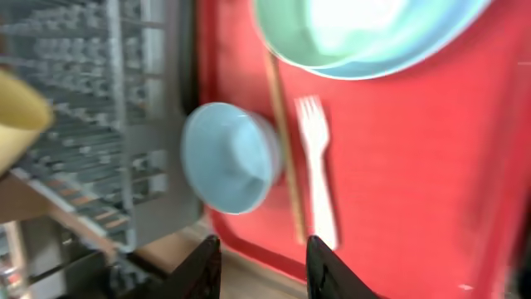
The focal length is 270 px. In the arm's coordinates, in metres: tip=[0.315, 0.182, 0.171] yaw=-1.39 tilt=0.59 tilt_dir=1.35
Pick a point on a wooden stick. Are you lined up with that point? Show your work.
Wooden stick: pixel (271, 62)
Spot straight below the gripper: (368, 152)
Error right in the image ~ -0.100 m
Error up in the image ~ 0.083 m
Image right, in the arm's axes = (cos(yaw), sin(yaw)) = (cos(-1.39), sin(-1.39)) = (0.180, -0.984)
Image up, in the arm's axes = (-sin(yaw), cos(yaw)) = (0.984, 0.180)
Move = error right * image right + error up * image up = -0.100 * (0.180, -0.984) + 0.083 * (0.984, 0.180) = (0.064, 0.113) m
Target = tip + move = (0.315, 0.182) + (0.064, 0.113) = (0.379, 0.295) m
Length of the move = sqrt(0.064**2 + 0.113**2) = 0.130 m
Lined up (within 0.02 m)? 0.130 >= 0.02, so no
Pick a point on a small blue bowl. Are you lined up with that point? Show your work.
Small blue bowl: pixel (231, 149)
Spot straight below the gripper: (368, 152)
Error right in the image ~ -0.159 m
Error up in the image ~ -0.016 m
Image right, in the arm's axes = (cos(yaw), sin(yaw)) = (cos(-1.39), sin(-1.39)) = (0.180, -0.984)
Image up, in the arm's axes = (-sin(yaw), cos(yaw)) = (0.984, 0.180)
Move = error right * image right + error up * image up = -0.159 * (0.180, -0.984) + (-0.016) * (0.984, 0.180) = (-0.044, 0.154) m
Target = tip + move = (0.315, 0.182) + (-0.044, 0.154) = (0.271, 0.336) m
Length of the move = sqrt((-0.044)**2 + 0.154**2) = 0.160 m
Lined up (within 0.02 m)? 0.160 >= 0.02, so no
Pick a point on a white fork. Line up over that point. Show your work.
White fork: pixel (312, 124)
Spot straight below the gripper: (368, 152)
Error right in the image ~ -0.054 m
Error up in the image ~ 0.023 m
Image right, in the arm's axes = (cos(yaw), sin(yaw)) = (cos(-1.39), sin(-1.39)) = (0.180, -0.984)
Image up, in the arm's axes = (-sin(yaw), cos(yaw)) = (0.984, 0.180)
Move = error right * image right + error up * image up = -0.054 * (0.180, -0.984) + 0.023 * (0.984, 0.180) = (0.013, 0.057) m
Target = tip + move = (0.315, 0.182) + (0.013, 0.057) = (0.328, 0.239) m
Length of the move = sqrt(0.013**2 + 0.057**2) = 0.058 m
Already lined up (within 0.02 m)? 0.058 >= 0.02, so no
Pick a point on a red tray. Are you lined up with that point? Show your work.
Red tray: pixel (428, 157)
Spot straight below the gripper: (368, 152)
Error right in the image ~ 0.048 m
Error up in the image ~ 0.001 m
Image right, in the arm's axes = (cos(yaw), sin(yaw)) = (cos(-1.39), sin(-1.39)) = (0.180, -0.984)
Image up, in the arm's axes = (-sin(yaw), cos(yaw)) = (0.984, 0.180)
Move = error right * image right + error up * image up = 0.048 * (0.180, -0.984) + 0.001 * (0.984, 0.180) = (0.010, -0.047) m
Target = tip + move = (0.315, 0.182) + (0.010, -0.047) = (0.325, 0.135) m
Length of the move = sqrt(0.010**2 + (-0.047)**2) = 0.048 m
Lined up (within 0.02 m)? 0.048 >= 0.02, so no
